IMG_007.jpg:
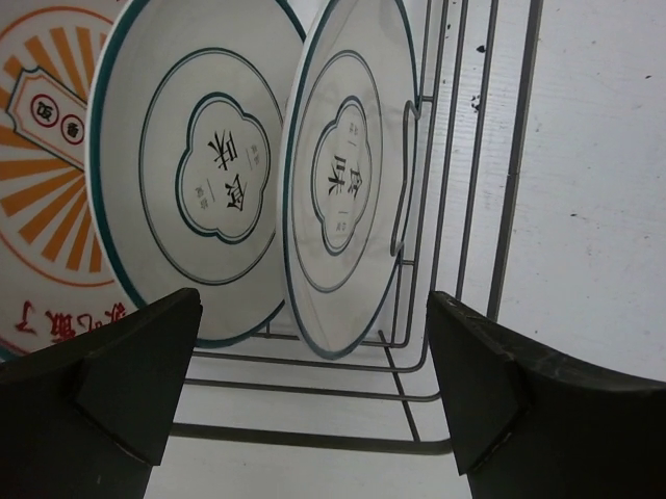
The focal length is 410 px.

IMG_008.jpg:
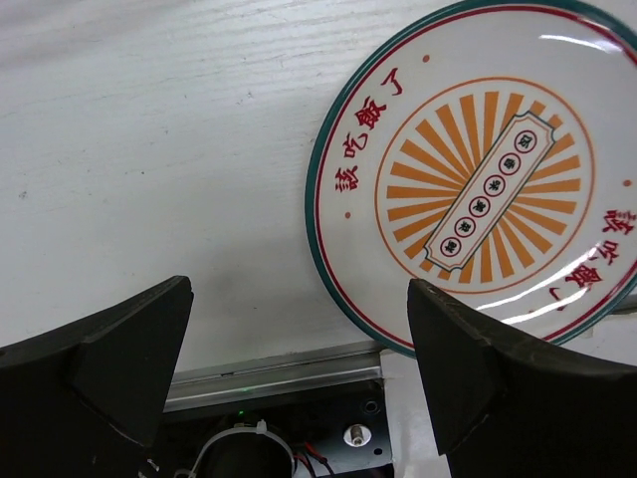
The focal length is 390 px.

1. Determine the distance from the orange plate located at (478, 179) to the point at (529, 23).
~82 mm
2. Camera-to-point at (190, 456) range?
Approximately 278 mm.
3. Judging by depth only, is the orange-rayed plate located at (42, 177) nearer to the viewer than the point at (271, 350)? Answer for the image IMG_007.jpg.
Yes
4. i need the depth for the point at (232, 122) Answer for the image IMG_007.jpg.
Its depth is about 203 mm.
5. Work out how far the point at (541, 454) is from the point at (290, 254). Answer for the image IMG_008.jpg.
Best guess: 180 mm.
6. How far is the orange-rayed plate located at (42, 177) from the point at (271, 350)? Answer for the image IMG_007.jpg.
It comes to 204 mm.
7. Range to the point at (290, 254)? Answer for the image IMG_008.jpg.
236 mm or so.
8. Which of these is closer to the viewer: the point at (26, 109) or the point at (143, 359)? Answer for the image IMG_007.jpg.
The point at (143, 359), I think.
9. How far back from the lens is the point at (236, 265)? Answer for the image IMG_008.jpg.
Roughly 238 mm from the viewpoint.
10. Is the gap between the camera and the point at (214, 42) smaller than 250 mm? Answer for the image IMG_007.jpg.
Yes
